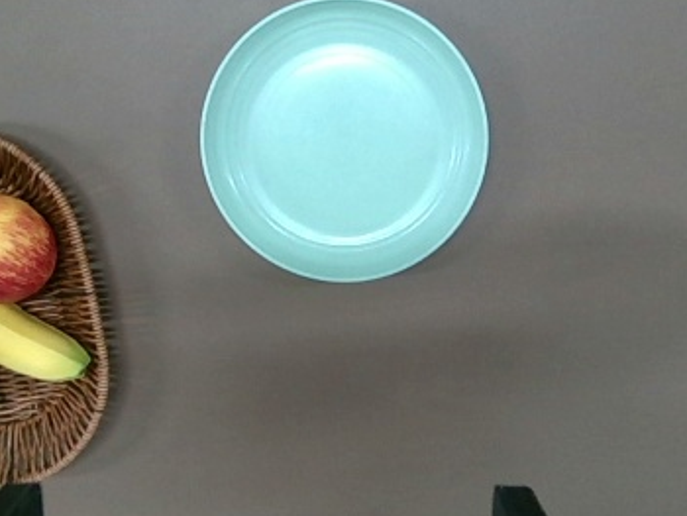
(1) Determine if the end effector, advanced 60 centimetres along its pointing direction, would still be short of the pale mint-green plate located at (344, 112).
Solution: no
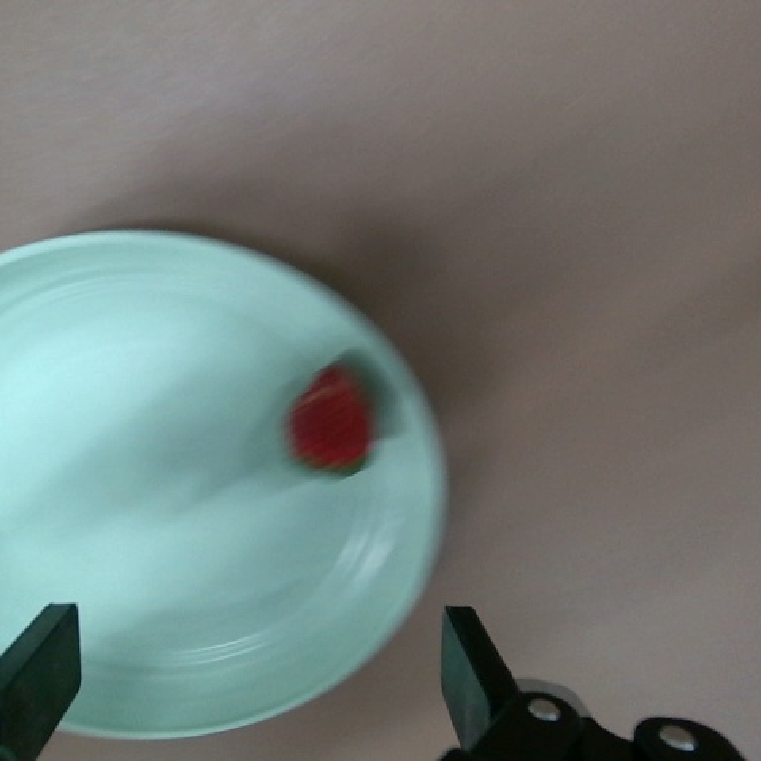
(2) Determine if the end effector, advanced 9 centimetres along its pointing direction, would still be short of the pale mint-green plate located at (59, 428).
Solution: no
